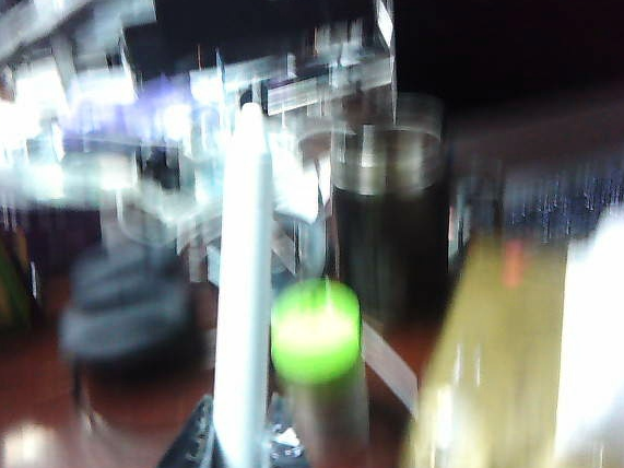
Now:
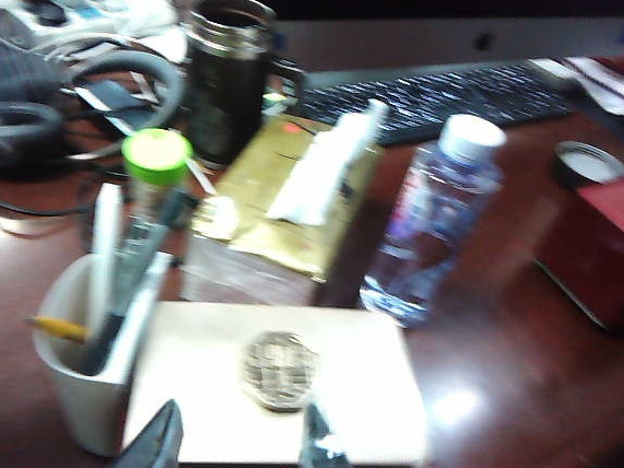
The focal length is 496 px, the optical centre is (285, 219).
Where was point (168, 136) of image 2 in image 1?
[326, 313]
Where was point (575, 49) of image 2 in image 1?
out of view
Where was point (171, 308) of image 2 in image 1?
out of view
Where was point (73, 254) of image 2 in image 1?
out of view
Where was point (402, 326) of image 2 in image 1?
out of view
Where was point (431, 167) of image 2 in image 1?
out of view
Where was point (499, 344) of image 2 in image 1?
out of view
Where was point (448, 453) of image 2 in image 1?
out of view
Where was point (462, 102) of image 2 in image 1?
out of view
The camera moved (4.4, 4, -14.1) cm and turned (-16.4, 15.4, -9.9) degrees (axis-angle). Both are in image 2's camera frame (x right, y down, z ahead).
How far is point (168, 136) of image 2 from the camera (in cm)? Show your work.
Same point in image 1: (326, 313)
Lens distortion: small
Without the rotation = (326, 313) rotated by (16.4, -15.4, 9.9) degrees = (187, 164)
Disparity in y = 164 - 136 = 28 px
Pixels from centre = 164 - 219 = -55 px
Depth = (focal length × move down - pixels from centre × move ahead) / disparity = (496 × 4 - (-55) × (-14.1)) / 28 = (1984 - 775.5) / 28 = 1208.5 / 28 = 43.2 cm
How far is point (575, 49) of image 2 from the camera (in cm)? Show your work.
Same point in image 1: out of view, so can't triangulate
Depth by eye ≈ 70.8 cm
